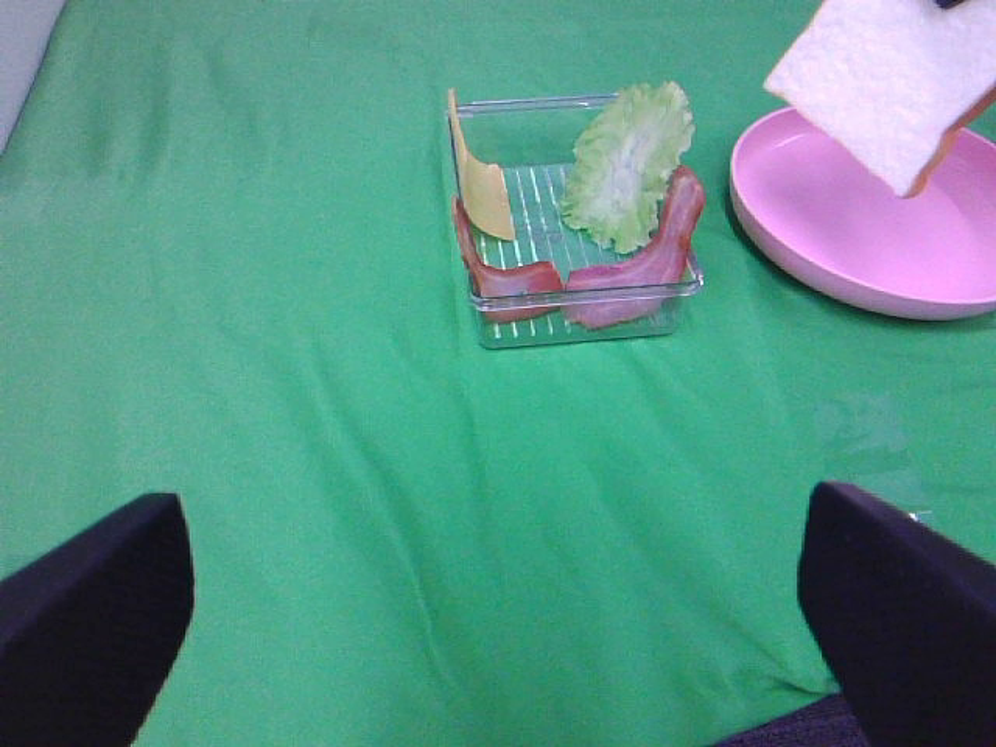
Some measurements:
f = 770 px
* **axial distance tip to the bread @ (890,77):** 13.2 inches
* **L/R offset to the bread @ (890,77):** 8.6 inches right
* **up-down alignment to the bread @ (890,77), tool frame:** 2.2 inches up
